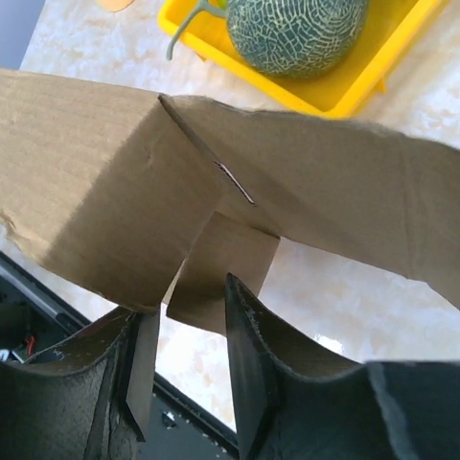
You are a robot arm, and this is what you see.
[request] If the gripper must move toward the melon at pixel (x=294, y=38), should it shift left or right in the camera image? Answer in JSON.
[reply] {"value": "right"}
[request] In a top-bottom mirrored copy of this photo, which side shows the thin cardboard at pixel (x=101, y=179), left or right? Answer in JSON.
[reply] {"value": "left"}
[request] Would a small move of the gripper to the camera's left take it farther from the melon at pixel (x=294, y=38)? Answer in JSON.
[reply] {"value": "yes"}
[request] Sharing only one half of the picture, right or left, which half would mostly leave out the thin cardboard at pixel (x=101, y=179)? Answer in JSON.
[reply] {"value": "right"}
